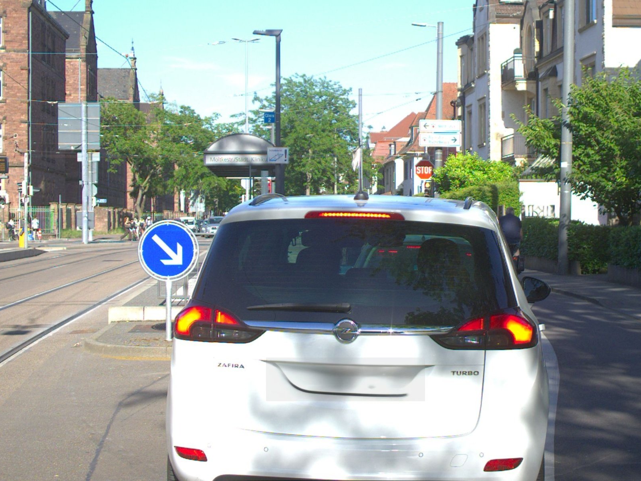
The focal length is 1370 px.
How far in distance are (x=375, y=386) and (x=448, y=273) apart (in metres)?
0.59

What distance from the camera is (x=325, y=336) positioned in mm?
5972

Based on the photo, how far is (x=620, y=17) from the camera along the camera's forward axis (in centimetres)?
4929

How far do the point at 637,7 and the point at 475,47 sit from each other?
26.1 meters

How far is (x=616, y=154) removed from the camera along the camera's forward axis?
111ft

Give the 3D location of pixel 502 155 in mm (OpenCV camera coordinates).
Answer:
(8861, -4103, 66828)

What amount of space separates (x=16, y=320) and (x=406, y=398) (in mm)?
14891

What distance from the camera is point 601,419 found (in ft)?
35.9

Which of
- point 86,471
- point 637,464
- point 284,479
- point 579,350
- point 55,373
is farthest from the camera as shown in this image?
point 579,350

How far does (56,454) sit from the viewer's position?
346 inches

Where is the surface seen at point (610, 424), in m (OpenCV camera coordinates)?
(2.23, 1.41, 10.53)

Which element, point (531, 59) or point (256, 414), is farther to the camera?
point (531, 59)

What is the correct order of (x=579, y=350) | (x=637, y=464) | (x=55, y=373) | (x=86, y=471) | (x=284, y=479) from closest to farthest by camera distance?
(x=284, y=479)
(x=86, y=471)
(x=637, y=464)
(x=55, y=373)
(x=579, y=350)

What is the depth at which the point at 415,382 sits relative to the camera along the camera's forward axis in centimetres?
590

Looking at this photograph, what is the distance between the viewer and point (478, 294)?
6.01 metres

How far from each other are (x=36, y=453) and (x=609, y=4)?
146 feet

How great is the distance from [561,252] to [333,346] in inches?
1241

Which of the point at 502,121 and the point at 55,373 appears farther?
the point at 502,121

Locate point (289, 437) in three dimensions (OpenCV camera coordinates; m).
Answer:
(-0.14, 0.85, 6.01)

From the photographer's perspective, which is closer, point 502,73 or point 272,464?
point 272,464

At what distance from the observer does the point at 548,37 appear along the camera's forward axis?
63509 mm

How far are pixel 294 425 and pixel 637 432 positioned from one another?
496 centimetres

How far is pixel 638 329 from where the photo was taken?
19.4 meters
